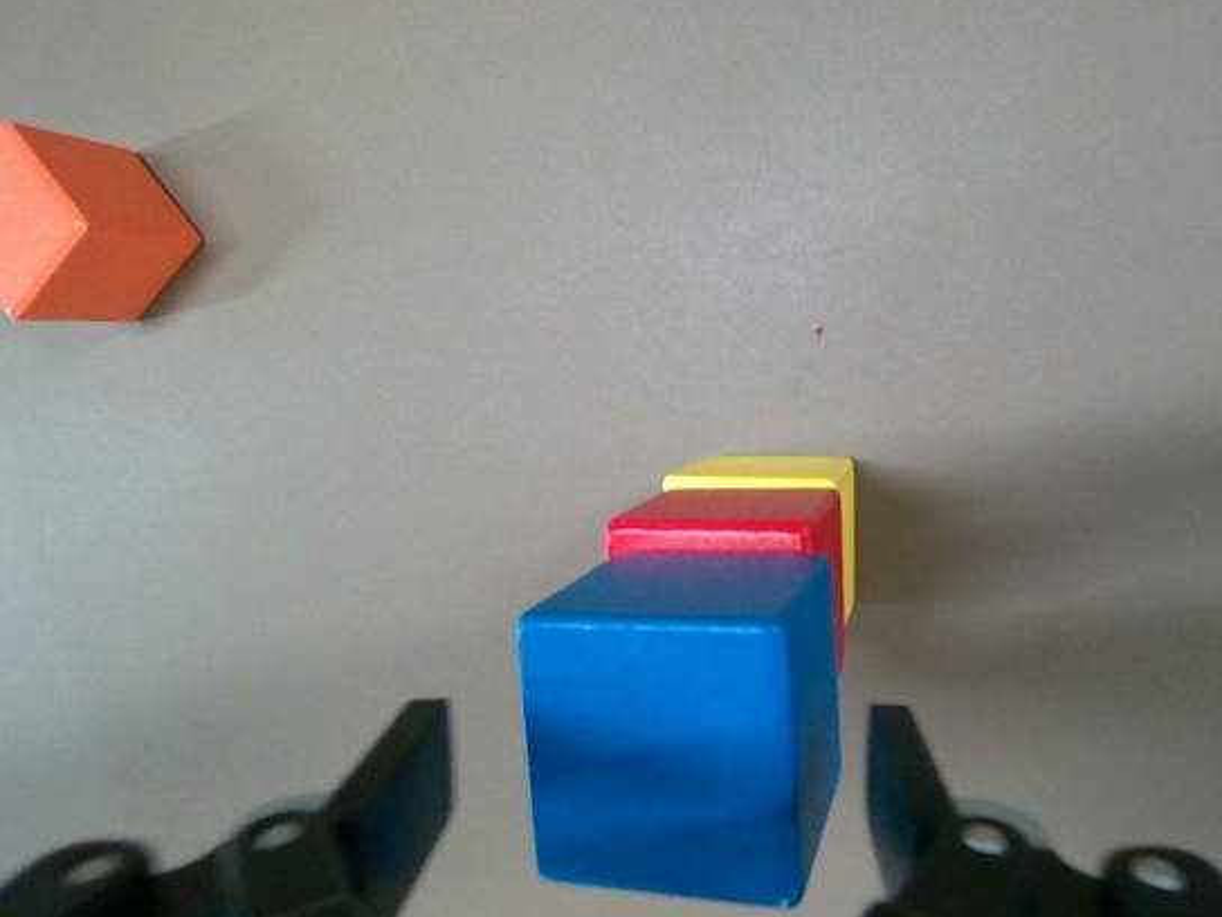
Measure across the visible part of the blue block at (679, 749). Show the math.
Real size: about 6.1 cm
Opposite edges: (679, 556), (679, 893)
Size in pixels = 893 - 556 = 337 px
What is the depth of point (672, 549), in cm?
18.8
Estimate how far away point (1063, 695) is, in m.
0.27
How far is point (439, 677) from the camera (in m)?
0.33
